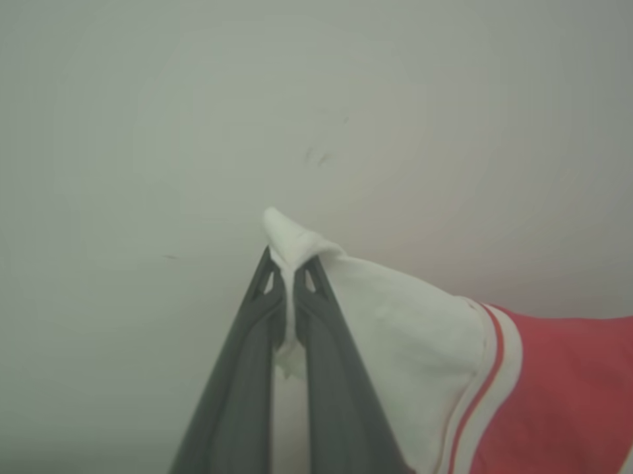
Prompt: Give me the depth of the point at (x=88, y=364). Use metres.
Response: The point at (x=88, y=364) sits about 0.317 metres away.

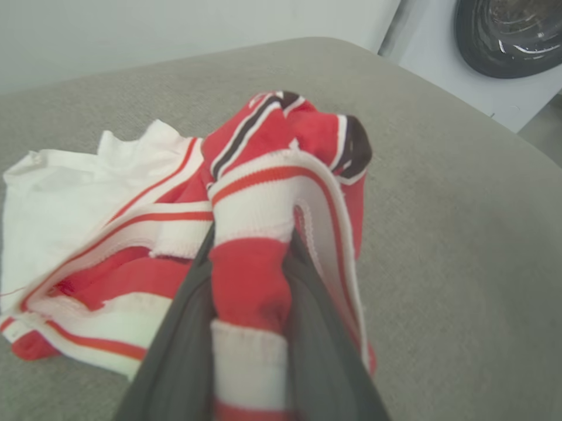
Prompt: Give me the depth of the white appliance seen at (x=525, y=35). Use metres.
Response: The white appliance seen at (x=525, y=35) sits about 0.832 metres away.

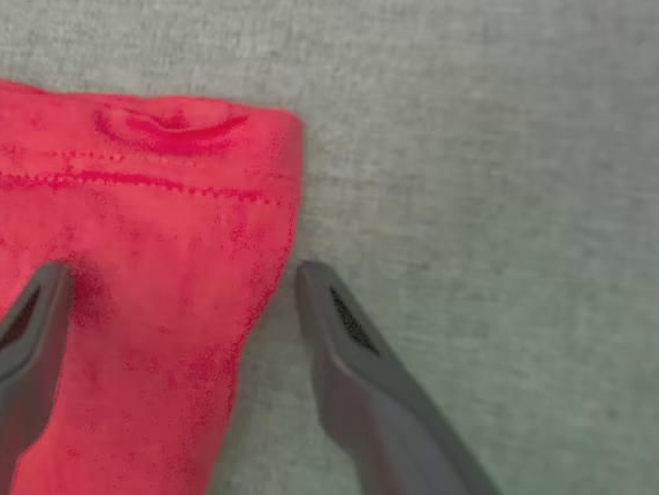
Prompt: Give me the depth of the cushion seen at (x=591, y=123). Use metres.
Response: The cushion seen at (x=591, y=123) sits about 0.139 metres away.

